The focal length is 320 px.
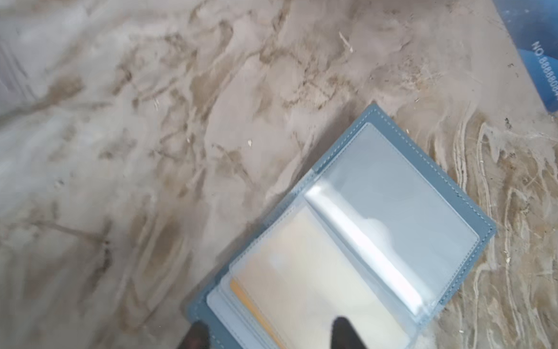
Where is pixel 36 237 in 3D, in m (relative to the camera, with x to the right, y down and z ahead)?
(-0.113, 0.027, 0.149)

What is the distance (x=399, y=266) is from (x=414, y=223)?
0.025 m

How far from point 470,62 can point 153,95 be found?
0.817 feet

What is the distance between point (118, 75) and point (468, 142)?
0.792 ft

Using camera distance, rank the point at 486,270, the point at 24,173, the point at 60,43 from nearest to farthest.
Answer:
the point at 24,173 < the point at 60,43 < the point at 486,270

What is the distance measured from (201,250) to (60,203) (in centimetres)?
7.1

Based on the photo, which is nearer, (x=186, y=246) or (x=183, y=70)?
(x=186, y=246)

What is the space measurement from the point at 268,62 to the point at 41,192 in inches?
5.67

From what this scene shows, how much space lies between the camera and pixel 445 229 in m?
0.194

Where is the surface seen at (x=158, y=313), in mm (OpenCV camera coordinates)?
(-58, 61, 155)

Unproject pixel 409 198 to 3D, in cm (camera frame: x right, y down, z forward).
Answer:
(7.6, 1.3, 19.3)

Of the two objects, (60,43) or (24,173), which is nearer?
(24,173)

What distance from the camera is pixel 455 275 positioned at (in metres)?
0.191

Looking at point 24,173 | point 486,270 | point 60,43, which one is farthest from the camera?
point 486,270

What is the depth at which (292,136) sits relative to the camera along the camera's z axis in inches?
7.92

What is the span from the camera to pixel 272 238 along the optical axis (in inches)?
6.80

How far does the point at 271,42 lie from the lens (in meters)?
0.215

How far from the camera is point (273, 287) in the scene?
16.5cm

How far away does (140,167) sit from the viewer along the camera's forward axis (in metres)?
0.170

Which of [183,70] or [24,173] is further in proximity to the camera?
[183,70]

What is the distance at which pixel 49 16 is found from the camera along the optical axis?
176 mm

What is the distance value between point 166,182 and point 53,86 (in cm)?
7.7

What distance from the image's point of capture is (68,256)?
151mm
